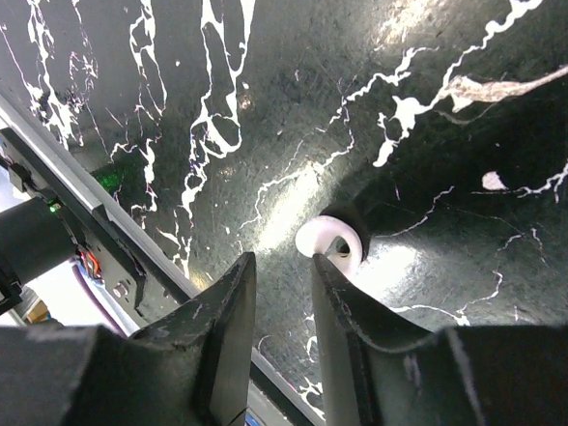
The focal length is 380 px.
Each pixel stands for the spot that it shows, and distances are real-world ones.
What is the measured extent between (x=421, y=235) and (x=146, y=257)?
0.23 meters

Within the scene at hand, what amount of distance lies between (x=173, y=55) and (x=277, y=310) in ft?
0.46

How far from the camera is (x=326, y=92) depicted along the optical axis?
0.12 meters

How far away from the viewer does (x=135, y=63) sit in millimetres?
181

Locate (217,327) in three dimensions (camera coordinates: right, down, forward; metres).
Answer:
(-0.013, 0.023, 0.077)

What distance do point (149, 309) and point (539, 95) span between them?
1.100ft

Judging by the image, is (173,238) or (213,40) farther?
(173,238)

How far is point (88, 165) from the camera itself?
0.28 meters

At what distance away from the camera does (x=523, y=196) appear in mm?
102

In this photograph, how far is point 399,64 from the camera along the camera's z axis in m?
0.10

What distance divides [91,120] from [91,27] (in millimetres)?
67

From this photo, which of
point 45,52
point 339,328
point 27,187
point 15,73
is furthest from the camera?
point 27,187

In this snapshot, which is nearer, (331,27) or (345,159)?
(331,27)

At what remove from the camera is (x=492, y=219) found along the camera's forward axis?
111mm

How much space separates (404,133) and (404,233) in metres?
0.04

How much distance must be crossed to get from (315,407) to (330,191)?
0.540 feet

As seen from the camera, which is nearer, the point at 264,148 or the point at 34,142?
the point at 264,148

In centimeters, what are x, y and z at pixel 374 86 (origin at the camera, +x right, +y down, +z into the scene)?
(2.7, -3.8, 11.3)

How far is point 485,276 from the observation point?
0.398 ft

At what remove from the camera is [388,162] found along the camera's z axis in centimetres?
12.3

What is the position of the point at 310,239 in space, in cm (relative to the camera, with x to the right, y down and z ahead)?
(1.0, 1.0, 14.9)

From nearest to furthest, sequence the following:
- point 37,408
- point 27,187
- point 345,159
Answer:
1. point 37,408
2. point 345,159
3. point 27,187

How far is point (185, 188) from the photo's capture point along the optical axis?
0.687 feet
